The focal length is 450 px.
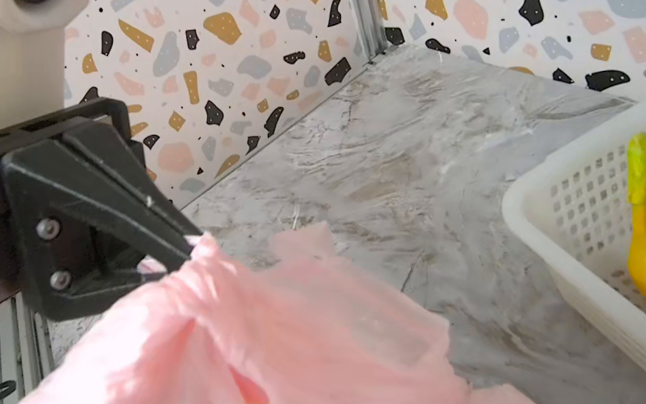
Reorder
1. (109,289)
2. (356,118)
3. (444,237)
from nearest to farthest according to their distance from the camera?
(109,289), (444,237), (356,118)

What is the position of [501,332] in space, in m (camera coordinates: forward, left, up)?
(0.412, -0.147, -0.104)

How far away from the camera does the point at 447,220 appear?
1.676 ft

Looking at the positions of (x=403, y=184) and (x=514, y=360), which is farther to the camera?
(x=403, y=184)

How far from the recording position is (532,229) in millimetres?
347

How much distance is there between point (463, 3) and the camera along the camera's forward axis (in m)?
0.68

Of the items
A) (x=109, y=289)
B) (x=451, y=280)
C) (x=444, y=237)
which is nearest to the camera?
(x=109, y=289)

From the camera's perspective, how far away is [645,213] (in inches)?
13.88

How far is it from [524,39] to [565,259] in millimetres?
402

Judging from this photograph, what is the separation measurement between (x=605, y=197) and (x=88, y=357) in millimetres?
413

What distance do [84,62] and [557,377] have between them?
633 millimetres

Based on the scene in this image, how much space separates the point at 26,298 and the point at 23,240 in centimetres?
3.0

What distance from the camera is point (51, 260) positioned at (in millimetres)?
154

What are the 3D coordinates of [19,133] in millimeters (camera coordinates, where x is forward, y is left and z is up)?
(155, 114, 24)

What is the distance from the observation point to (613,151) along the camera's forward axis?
0.39 m

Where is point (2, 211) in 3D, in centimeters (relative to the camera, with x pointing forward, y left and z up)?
(14.5, 11.4, -0.3)

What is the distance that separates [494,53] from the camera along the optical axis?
0.69m

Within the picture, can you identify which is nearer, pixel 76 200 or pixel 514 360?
pixel 76 200

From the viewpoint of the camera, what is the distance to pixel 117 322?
0.331 ft

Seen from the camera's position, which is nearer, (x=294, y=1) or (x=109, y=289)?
(x=109, y=289)

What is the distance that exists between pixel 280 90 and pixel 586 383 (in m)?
0.59

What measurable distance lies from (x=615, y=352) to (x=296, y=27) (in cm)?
60.1

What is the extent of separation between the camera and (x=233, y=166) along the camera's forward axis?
79.3 cm
